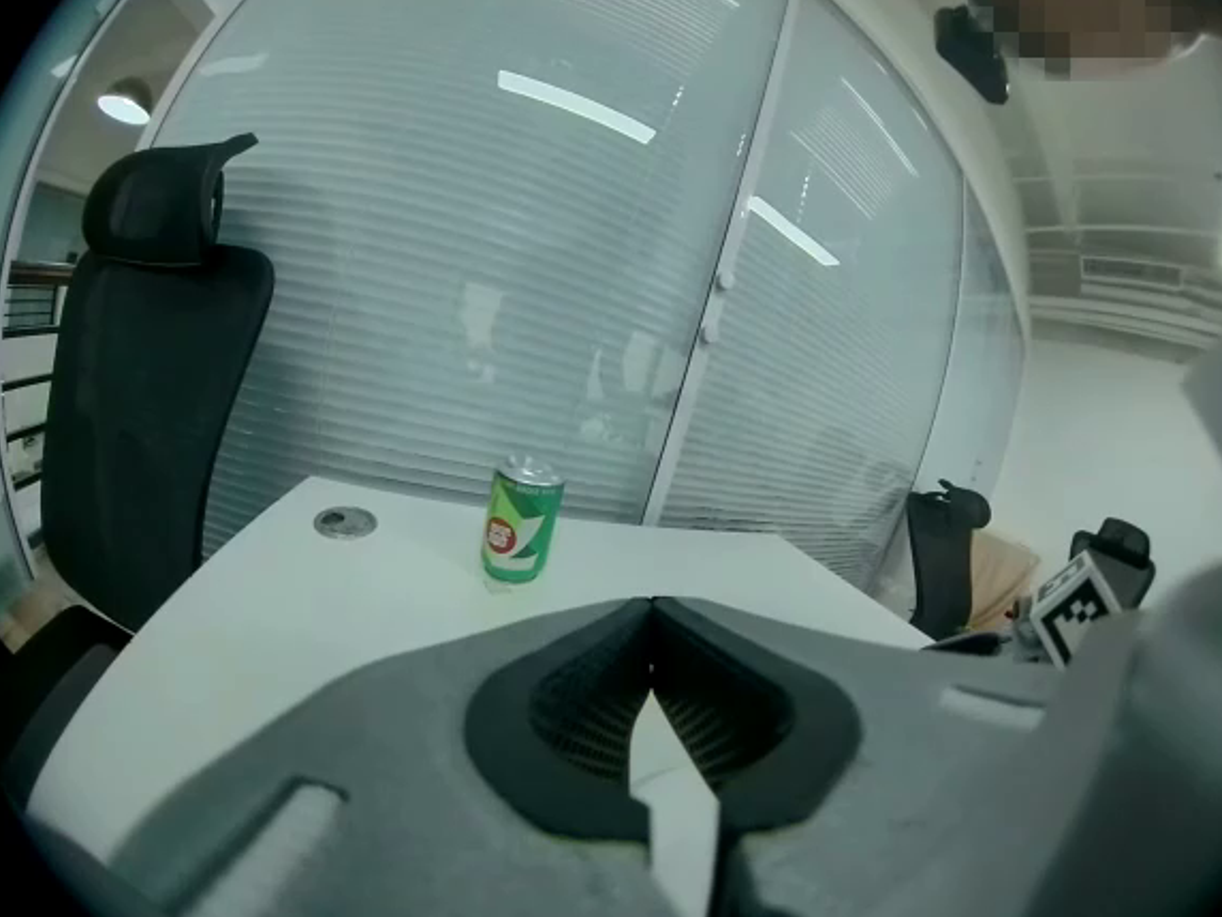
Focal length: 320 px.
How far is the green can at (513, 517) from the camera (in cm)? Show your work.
True size ≈ 5.8 cm
Opposite edges: (488, 512), (553, 525)
Size in the image = √((553 - 488)² + (525 - 512)²) = 66 px
Depth = focal length × true size / size in the image = 320 × 5.8 / 66 = 28.1 cm
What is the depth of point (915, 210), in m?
0.708
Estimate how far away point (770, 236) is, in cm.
52.4
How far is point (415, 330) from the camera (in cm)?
35.8
